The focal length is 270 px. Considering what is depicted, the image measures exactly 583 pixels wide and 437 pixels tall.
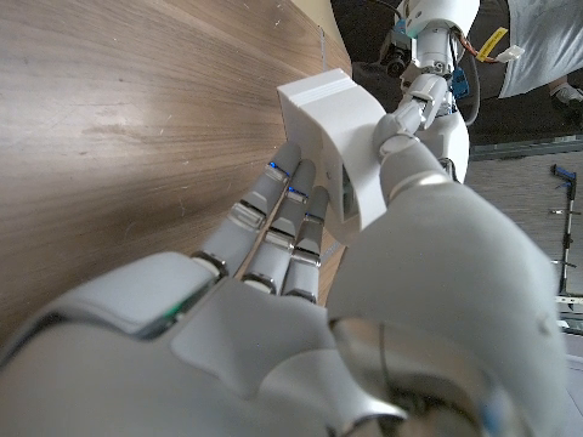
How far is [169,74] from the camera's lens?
0.947ft

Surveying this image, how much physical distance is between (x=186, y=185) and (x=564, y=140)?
2038mm

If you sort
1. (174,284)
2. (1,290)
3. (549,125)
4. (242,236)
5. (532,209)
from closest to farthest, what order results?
1. (174,284)
2. (242,236)
3. (1,290)
4. (549,125)
5. (532,209)

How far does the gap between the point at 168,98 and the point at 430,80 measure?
24.8 cm

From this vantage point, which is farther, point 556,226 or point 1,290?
point 556,226

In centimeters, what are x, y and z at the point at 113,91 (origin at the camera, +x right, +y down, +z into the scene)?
(-14.4, -9.6, 24.4)

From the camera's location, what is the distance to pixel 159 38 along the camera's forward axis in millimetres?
281

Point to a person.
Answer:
(572, 44)

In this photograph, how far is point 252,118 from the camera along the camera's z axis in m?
0.396

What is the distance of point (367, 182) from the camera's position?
5.13 inches

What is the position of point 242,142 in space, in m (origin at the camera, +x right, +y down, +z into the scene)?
(-0.063, -0.093, 0.375)

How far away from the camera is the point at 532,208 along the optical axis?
1.533 meters

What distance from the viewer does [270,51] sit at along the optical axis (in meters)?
0.441

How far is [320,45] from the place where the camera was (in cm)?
60.4

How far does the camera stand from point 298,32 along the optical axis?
521mm

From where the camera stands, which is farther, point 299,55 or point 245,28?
point 299,55

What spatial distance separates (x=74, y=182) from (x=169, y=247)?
88mm

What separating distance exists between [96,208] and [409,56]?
1.027ft
